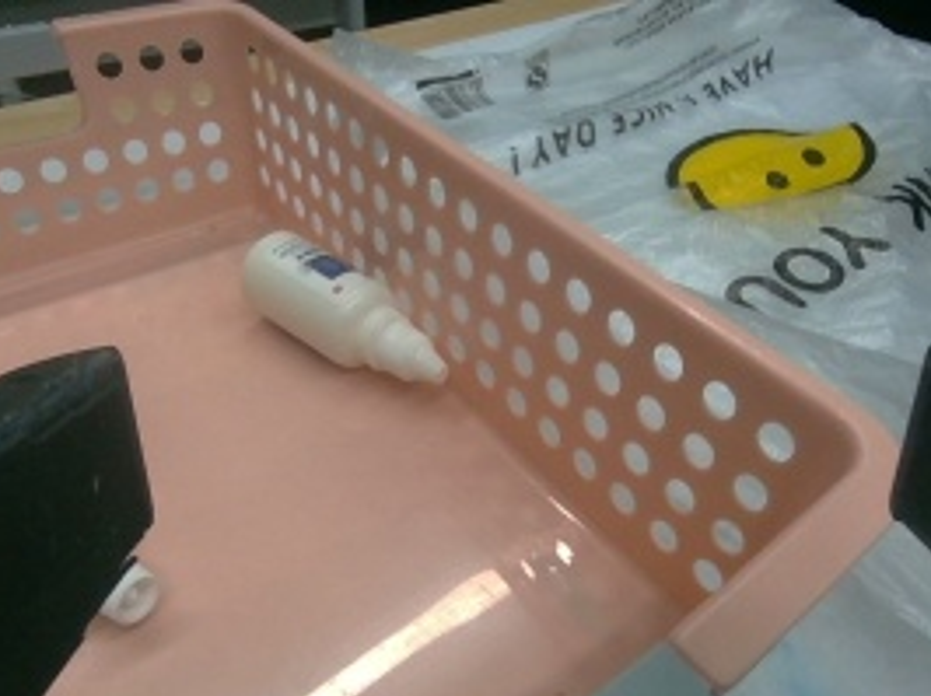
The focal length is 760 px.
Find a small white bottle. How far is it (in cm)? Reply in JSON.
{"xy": [337, 306], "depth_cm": 24.4}
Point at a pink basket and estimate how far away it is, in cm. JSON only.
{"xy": [652, 396], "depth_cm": 18.0}
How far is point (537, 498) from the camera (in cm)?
22.7
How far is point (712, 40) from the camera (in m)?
0.453
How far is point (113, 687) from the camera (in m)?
0.181
